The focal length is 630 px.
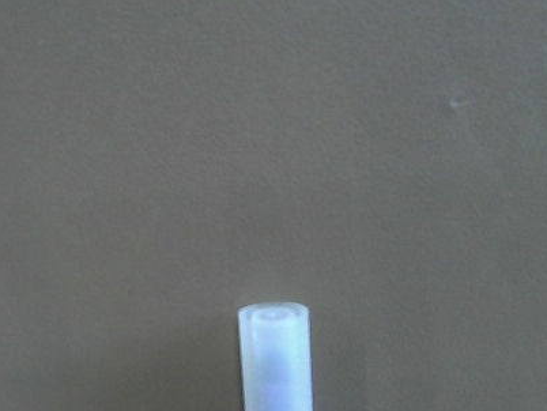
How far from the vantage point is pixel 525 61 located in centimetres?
14.0

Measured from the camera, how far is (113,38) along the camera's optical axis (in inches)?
5.34

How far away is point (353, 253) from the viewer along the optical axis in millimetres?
145

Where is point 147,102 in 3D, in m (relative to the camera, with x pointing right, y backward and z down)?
(-0.028, -0.138, -0.023)

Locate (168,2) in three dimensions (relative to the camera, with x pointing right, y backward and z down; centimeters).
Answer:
(-2.3, -13.5, -4.3)

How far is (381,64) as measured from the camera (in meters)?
0.139

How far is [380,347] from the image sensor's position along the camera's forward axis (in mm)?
149

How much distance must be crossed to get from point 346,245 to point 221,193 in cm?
3.1

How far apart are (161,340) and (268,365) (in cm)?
2.7

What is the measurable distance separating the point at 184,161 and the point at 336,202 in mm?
35

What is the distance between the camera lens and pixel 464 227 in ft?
0.476

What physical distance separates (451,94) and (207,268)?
6.6 centimetres

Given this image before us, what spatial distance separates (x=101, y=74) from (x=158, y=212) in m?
0.033

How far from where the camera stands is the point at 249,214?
143 millimetres

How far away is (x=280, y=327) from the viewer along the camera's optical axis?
13.8 cm

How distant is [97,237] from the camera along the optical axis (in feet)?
0.466

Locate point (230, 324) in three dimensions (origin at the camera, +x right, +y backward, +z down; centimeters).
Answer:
(-1.0, -14.7, 2.8)
